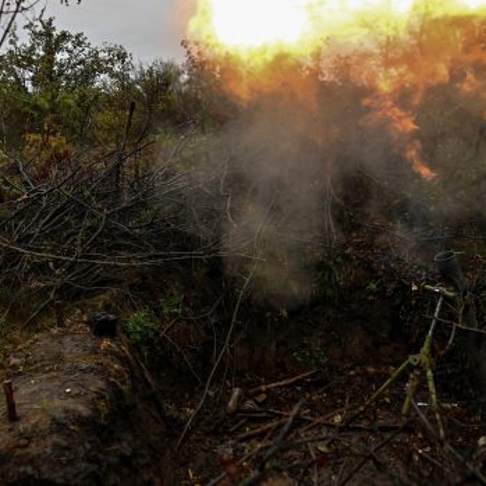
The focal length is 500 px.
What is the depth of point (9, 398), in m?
3.657
